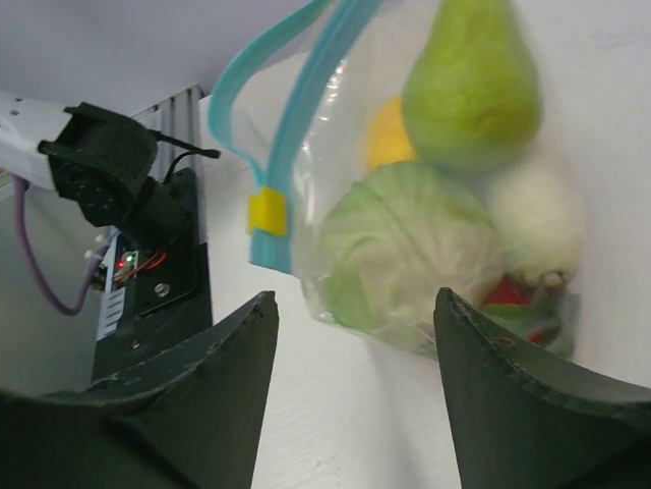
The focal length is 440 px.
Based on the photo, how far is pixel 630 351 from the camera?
0.260 metres

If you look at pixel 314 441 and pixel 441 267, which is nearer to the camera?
pixel 441 267

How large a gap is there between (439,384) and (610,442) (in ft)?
0.865

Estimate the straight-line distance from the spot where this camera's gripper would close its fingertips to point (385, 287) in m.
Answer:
0.059

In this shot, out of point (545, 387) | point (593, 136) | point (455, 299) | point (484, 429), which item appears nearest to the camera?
point (545, 387)

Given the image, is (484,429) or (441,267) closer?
(484,429)

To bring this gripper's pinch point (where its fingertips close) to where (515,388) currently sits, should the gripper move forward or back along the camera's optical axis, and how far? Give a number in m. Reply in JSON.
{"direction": "back", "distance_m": 0.078}

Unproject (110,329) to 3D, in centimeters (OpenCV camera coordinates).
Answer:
(-21.2, 8.4, 44.9)

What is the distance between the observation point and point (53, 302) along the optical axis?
1.534 ft

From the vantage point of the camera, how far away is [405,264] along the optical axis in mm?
204

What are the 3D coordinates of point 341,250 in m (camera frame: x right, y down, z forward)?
(0.008, 0.003, 0.212)

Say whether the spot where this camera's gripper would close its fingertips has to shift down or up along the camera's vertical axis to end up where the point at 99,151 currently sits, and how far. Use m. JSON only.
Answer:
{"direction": "up", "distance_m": 0.099}

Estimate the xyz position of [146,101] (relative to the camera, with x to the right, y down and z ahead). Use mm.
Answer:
(-280, -225, 715)

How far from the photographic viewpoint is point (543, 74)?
436 millimetres

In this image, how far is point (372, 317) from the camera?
0.681 feet

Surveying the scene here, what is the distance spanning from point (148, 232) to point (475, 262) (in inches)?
14.23

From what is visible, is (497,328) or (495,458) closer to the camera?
(495,458)

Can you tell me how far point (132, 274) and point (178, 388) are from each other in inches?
17.42

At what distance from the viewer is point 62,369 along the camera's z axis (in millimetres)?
445

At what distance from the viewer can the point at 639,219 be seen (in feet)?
1.009

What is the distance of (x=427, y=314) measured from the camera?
0.664ft

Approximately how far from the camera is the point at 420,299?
203 millimetres

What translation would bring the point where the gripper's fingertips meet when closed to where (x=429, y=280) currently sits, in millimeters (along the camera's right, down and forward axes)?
(38, -2, 54)

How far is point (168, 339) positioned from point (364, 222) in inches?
10.87

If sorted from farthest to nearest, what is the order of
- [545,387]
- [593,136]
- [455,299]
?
1. [593,136]
2. [455,299]
3. [545,387]

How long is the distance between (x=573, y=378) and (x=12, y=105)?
1.525 feet
